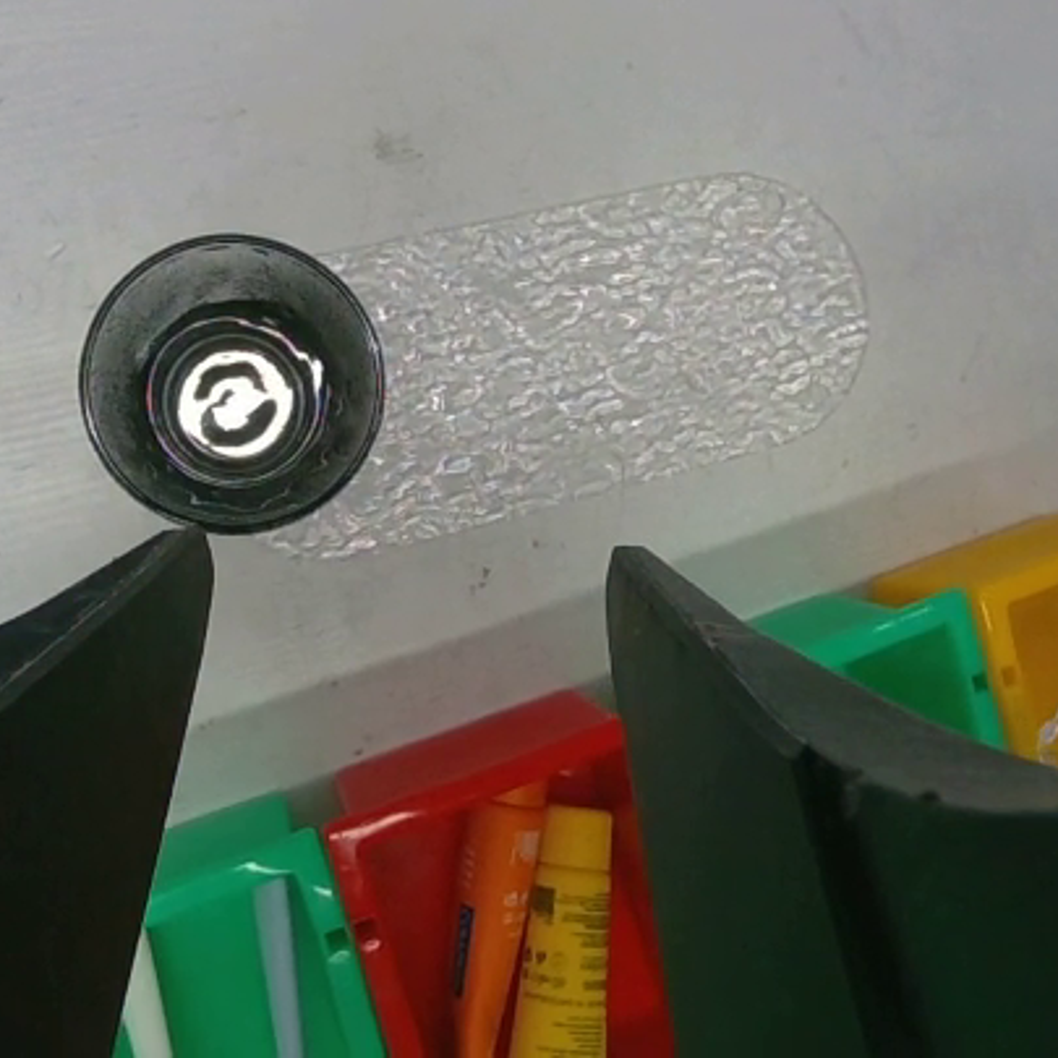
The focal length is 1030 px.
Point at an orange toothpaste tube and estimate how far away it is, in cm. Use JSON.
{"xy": [505, 829], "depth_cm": 37.7}
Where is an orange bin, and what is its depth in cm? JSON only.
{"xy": [1056, 586], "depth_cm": 39.0}
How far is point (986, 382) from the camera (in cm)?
46.0
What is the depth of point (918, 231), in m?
0.454
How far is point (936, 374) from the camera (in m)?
0.454
